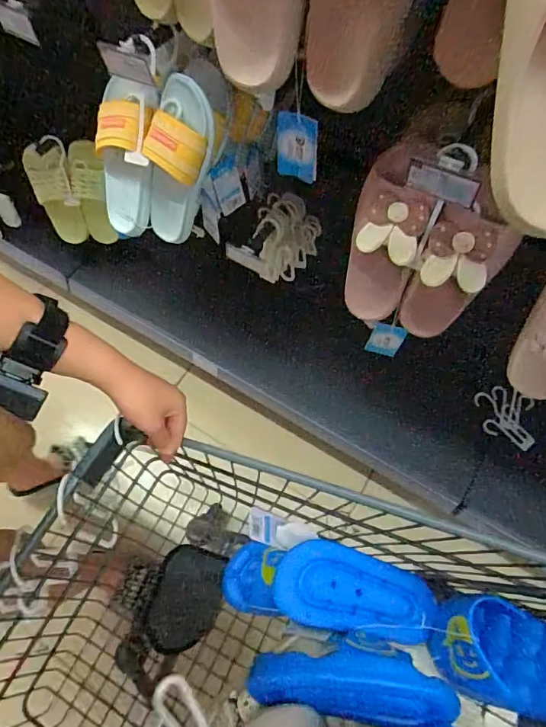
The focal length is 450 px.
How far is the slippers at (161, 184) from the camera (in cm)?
70.9
